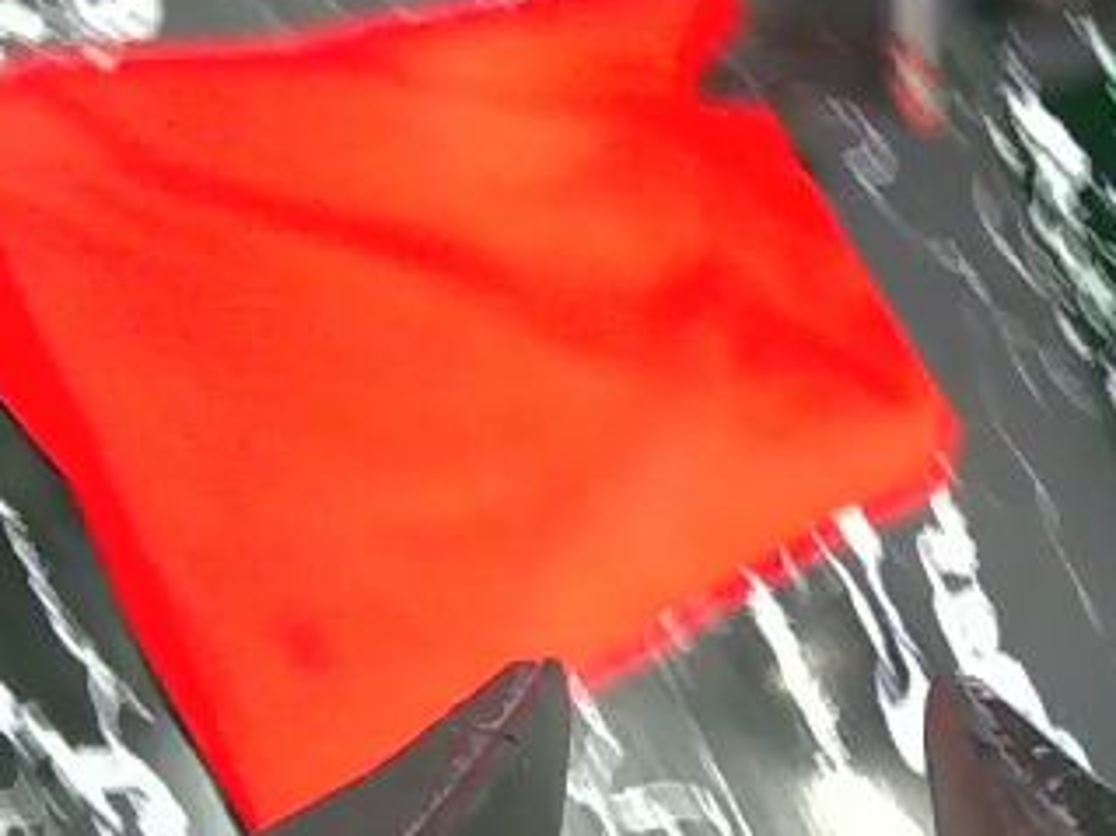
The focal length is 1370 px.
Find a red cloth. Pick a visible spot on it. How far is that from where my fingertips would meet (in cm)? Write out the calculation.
Where the fingertips would meet: at (743, 697), depth ≈ 14.9 cm
Red cloth: at (432, 348), depth ≈ 39.1 cm
Forward = object depth - fingertip depth = 39.1 - 14.9 = 24.2 cm
Right of the fingertips ≈ -9.2 cm
Down from the fingertips ≈ -6.9 cm
Straight-line distance = √(forward² + right² + down²) = √(24.2² + (-9.2)² + (-6.9)²) = 26.8 cm
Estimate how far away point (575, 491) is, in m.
0.403
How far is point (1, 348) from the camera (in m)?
0.351
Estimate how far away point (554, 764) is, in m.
0.147
